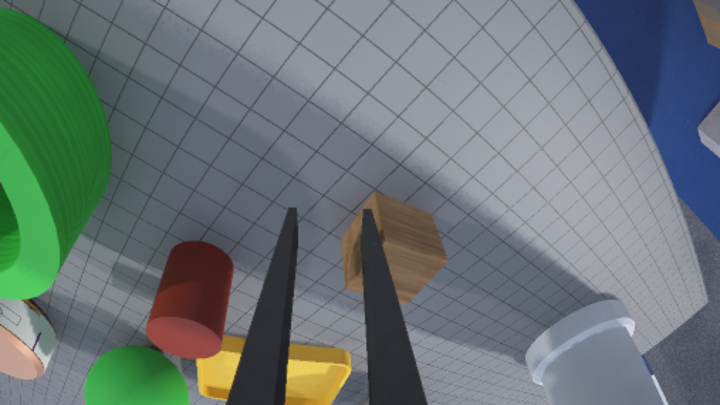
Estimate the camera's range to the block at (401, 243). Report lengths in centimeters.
14.0
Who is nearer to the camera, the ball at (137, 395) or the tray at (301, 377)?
ball
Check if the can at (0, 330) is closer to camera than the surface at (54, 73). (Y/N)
N
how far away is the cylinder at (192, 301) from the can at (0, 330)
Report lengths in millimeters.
148
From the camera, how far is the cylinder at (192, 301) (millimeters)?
141
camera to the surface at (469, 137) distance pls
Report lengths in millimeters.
148
